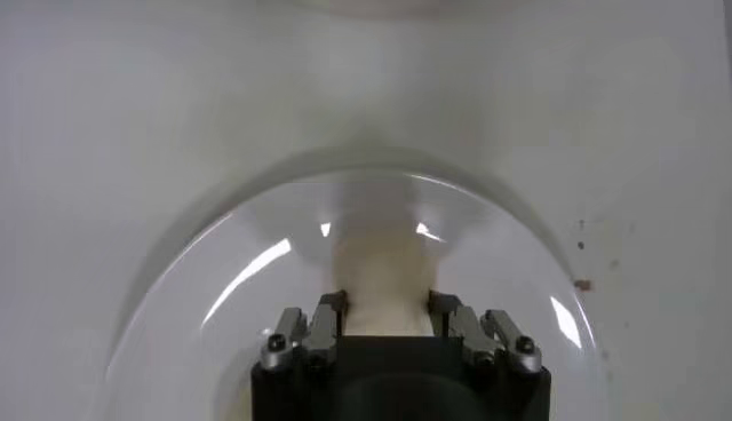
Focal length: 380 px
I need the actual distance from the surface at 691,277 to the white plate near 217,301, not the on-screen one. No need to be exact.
The estimated distance from the white plate near 217,301 to the surface at 691,277 is 35 cm.
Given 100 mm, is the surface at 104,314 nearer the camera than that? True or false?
false
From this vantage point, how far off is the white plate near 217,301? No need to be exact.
The range from the camera to the white plate near 217,301 is 23 cm.
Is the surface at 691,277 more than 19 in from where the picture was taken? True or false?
false
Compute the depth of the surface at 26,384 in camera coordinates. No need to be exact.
From the viewpoint of this photo, the surface at 26,384 is 22 cm away.
